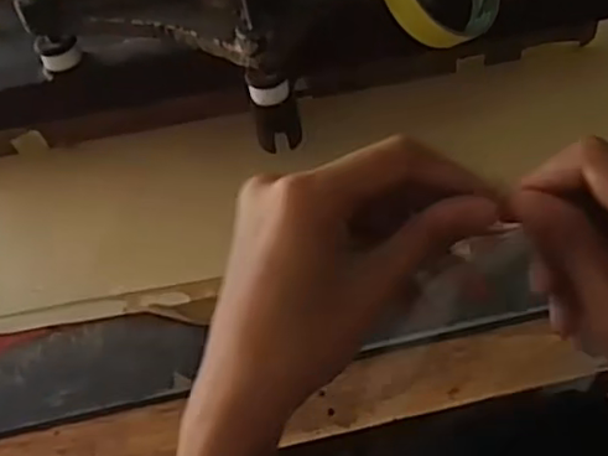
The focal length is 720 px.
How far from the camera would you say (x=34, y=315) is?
0.408 meters

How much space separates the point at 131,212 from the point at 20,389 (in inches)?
4.47

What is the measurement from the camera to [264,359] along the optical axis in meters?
0.243

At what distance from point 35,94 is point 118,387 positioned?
0.184m

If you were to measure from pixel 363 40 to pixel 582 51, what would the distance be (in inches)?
6.14

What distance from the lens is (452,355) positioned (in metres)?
0.361

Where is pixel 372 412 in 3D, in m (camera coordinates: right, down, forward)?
(0.034, 0.086, 0.353)

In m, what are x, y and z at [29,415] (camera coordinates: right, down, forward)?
(-0.132, 0.089, 0.376)

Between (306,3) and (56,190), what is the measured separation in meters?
0.200

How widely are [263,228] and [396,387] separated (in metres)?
0.151

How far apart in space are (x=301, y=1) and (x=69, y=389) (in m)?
0.231

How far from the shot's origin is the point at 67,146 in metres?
0.488

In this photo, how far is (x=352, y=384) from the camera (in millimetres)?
358

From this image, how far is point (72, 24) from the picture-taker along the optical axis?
419 mm

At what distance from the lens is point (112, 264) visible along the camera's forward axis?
421mm

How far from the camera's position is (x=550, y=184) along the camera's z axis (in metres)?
0.237

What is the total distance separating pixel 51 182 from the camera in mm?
470

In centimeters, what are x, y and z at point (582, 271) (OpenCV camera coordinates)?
(9.4, 1.4, 23.6)
